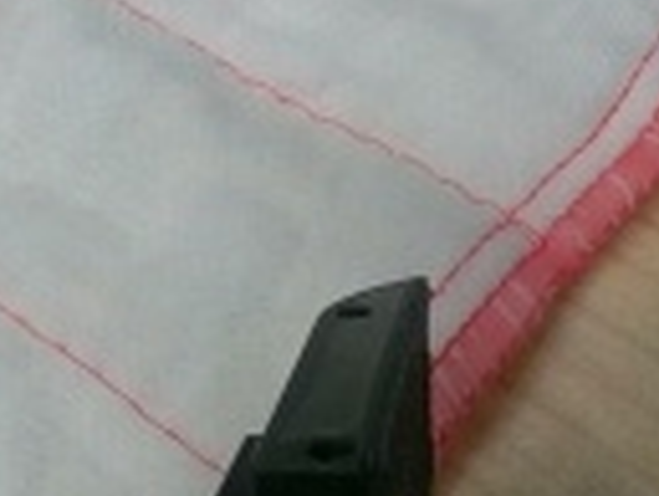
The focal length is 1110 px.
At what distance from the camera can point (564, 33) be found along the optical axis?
0.155 meters

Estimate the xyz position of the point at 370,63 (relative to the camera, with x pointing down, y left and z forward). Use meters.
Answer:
(-0.025, -0.006, 0.156)

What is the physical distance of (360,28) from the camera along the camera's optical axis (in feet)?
0.526

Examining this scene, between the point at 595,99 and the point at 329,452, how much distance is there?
0.089 meters

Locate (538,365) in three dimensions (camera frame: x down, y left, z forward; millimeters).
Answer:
(14, -25, 128)

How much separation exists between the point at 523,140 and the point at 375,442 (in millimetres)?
80

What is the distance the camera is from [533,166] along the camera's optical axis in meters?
0.143

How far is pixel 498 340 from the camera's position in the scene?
0.129 meters

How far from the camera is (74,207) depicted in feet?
0.482

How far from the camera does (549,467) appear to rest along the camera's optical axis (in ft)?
0.398

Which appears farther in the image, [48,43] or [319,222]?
[48,43]

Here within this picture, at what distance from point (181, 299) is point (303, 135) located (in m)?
0.029

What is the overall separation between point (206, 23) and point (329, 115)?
0.081 ft

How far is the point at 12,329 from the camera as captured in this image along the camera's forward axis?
0.452ft

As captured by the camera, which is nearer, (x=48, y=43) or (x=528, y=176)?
(x=528, y=176)

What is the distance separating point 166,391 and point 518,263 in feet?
0.146

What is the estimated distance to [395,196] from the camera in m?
0.143

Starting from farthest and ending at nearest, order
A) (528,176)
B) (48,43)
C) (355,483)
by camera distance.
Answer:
(48,43) → (528,176) → (355,483)

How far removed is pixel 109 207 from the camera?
146 mm

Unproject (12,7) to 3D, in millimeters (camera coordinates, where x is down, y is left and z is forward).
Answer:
(-34, 44, 168)

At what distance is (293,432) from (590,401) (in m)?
0.060

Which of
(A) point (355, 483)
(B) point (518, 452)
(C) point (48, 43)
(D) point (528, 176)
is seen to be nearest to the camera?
(A) point (355, 483)

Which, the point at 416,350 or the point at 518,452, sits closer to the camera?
the point at 416,350
